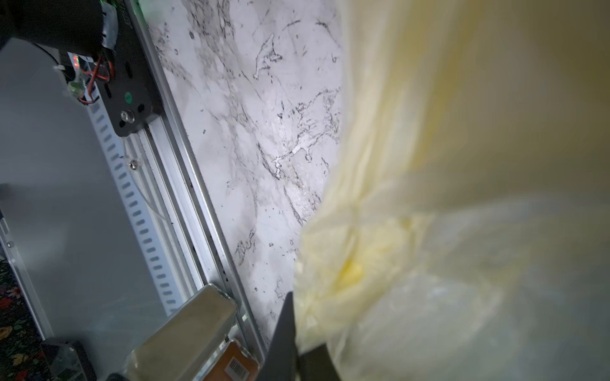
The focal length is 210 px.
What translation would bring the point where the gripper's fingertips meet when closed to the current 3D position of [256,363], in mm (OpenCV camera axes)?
(-43, 120, 124)

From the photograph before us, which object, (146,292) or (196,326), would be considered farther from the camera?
(146,292)

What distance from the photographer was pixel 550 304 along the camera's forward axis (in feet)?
0.423

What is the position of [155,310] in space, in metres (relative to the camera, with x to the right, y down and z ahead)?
(-0.178, 0.147, 0.269)

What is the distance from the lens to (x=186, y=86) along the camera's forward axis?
0.649ft

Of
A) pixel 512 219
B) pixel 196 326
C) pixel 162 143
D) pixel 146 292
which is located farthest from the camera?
pixel 146 292

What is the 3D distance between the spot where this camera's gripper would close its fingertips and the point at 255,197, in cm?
11.1

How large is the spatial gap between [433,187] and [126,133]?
11.21 inches

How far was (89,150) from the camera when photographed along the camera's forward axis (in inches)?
10.43

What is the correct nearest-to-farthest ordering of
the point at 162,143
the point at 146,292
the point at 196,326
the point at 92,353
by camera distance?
the point at 196,326 → the point at 162,143 → the point at 146,292 → the point at 92,353

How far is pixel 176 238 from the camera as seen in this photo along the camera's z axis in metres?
0.233

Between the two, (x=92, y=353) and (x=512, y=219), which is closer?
(x=512, y=219)

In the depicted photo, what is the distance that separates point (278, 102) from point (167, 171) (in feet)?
0.464

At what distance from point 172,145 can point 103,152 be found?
11.3 cm

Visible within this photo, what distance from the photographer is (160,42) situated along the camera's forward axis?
0.201 metres

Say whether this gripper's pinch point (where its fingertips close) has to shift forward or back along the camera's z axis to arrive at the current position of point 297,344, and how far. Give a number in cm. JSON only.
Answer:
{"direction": "back", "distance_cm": 3.0}

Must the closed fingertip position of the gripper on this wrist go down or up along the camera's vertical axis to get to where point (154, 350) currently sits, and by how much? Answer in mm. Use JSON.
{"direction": "down", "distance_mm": 65}

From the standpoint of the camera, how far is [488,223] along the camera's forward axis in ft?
0.431

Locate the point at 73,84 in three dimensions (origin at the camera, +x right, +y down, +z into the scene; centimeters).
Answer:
(-24.2, -10.2, 23.0)

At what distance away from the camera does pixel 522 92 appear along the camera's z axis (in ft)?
0.392

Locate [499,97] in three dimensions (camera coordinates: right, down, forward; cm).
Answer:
(11.8, -4.7, 12.4)

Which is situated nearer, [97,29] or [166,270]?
[97,29]

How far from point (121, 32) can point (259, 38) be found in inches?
5.76

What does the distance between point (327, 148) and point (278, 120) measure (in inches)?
1.78

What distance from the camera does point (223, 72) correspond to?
182mm

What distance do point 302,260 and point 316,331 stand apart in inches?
4.10

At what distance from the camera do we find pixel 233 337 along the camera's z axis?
22.6 centimetres
